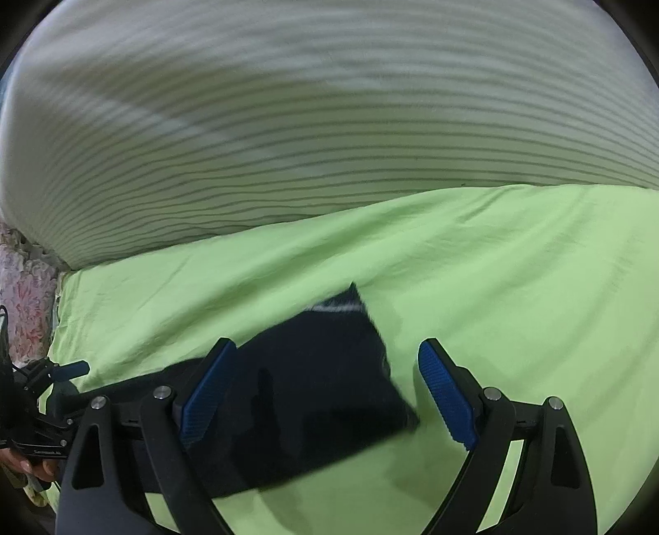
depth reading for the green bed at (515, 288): 124 millimeters
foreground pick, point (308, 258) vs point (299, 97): point (299, 97)
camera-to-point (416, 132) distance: 117 millimeters
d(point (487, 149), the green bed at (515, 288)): 87 millimeters
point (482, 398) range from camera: 66 millimeters
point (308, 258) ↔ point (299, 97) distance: 103 millimeters
